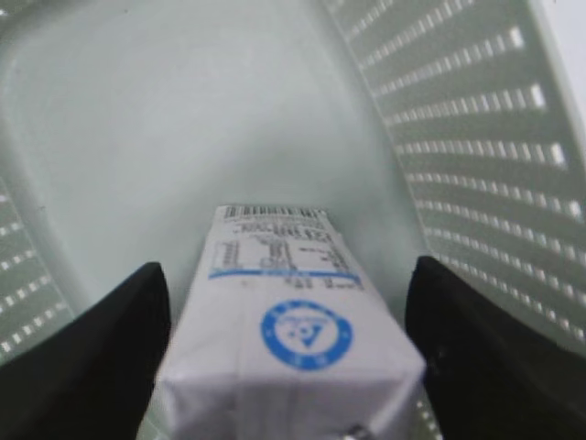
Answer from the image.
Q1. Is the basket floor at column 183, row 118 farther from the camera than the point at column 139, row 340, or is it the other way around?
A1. the basket floor at column 183, row 118

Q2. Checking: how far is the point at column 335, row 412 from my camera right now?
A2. about 7.1 cm

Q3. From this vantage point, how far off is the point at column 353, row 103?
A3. about 15.0 cm

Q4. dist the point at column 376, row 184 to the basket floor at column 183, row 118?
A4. about 7.0 cm

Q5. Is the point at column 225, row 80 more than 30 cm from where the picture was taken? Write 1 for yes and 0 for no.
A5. 0

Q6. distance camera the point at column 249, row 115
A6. about 15.1 cm

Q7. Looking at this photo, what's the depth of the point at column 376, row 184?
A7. about 15.7 cm

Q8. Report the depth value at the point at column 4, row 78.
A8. about 14.6 cm

